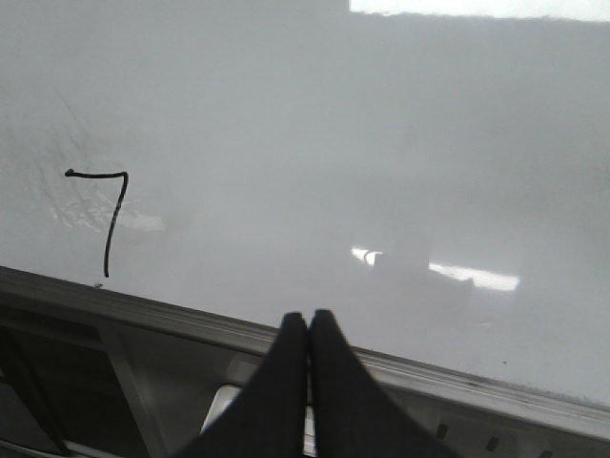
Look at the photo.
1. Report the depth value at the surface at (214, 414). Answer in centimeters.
The surface at (214, 414) sits about 41.5 cm away.
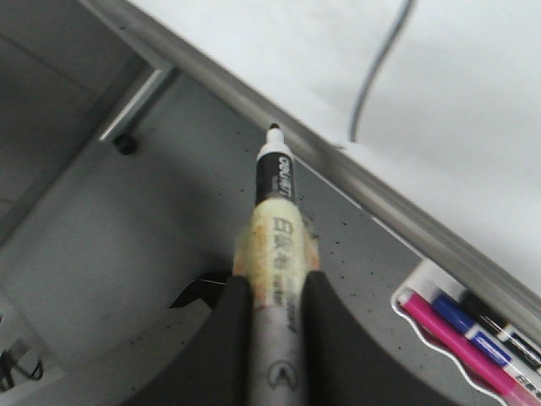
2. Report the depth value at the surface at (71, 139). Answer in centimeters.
The surface at (71, 139) sits about 131.2 cm away.
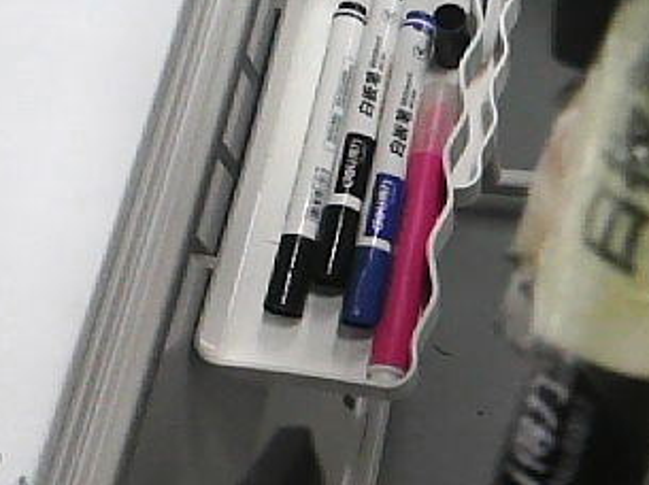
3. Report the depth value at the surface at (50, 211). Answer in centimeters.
The surface at (50, 211) sits about 25.8 cm away.
